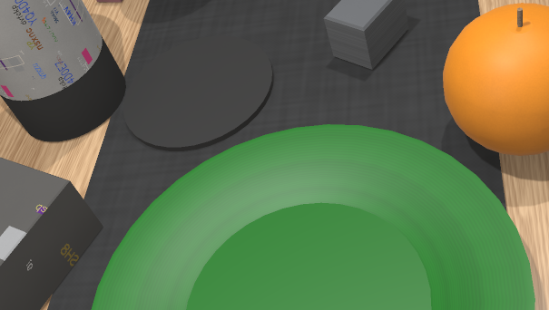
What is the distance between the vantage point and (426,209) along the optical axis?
1.233ft

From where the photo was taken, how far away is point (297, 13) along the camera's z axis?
52.3 centimetres

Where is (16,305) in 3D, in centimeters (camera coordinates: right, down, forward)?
(-13.5, 7.8, 39.4)

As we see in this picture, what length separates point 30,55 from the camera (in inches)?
17.45

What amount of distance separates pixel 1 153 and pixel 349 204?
9.89 inches

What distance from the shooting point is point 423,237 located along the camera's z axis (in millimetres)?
370

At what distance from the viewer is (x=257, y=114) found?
1.528 feet

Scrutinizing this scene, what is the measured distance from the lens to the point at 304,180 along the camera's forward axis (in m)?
0.41

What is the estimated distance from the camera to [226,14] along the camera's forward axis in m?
0.54

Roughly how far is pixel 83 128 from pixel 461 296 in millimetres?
273

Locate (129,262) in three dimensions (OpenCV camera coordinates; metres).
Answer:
(-0.077, 0.057, 0.397)

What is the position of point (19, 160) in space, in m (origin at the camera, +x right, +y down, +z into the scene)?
(-0.169, 0.004, 0.497)

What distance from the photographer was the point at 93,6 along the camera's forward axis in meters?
0.60

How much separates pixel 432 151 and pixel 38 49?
23.8cm

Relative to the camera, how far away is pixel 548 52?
34.3 cm
